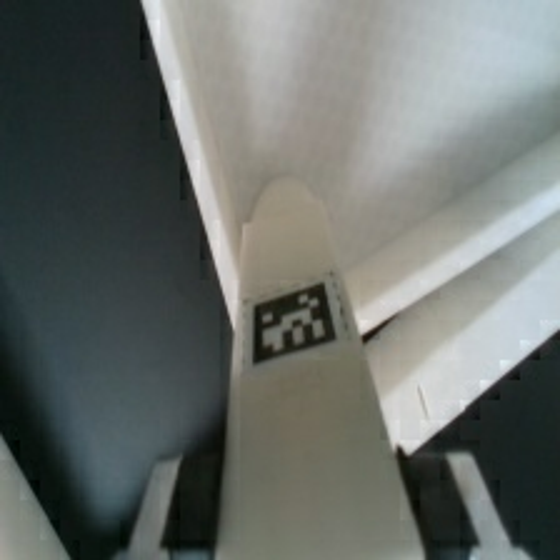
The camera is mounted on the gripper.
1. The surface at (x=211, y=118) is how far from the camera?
Roughly 167 mm from the viewpoint.
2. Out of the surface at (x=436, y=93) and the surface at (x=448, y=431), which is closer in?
The surface at (x=436, y=93) is nearer the lens.
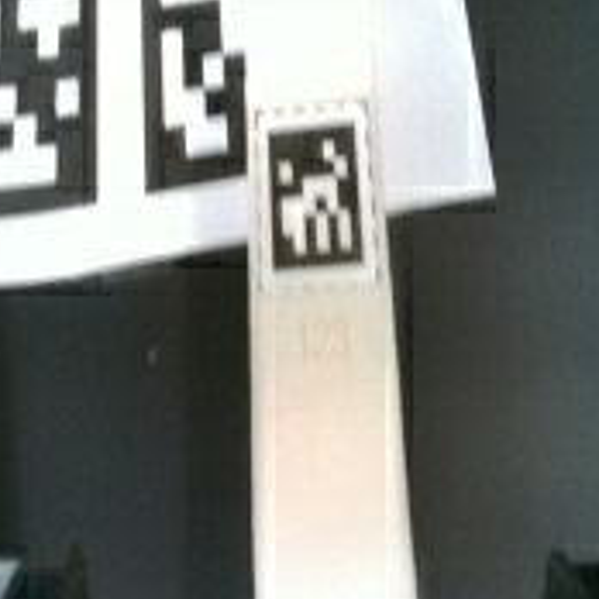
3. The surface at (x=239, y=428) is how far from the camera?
Roughly 139 mm from the viewpoint.
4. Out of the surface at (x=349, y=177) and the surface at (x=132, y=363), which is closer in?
The surface at (x=349, y=177) is nearer the lens.
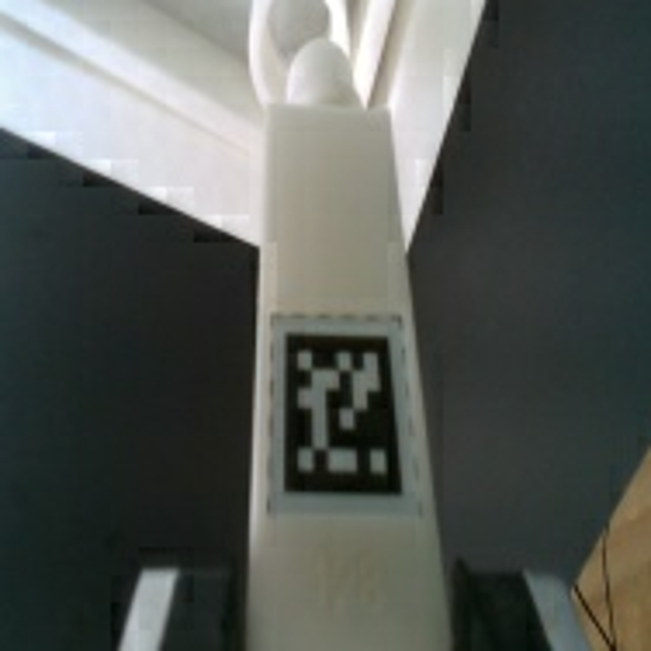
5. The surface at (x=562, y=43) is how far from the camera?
Roughly 212 mm from the viewpoint.
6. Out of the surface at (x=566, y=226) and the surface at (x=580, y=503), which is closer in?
The surface at (x=566, y=226) is nearer the lens.
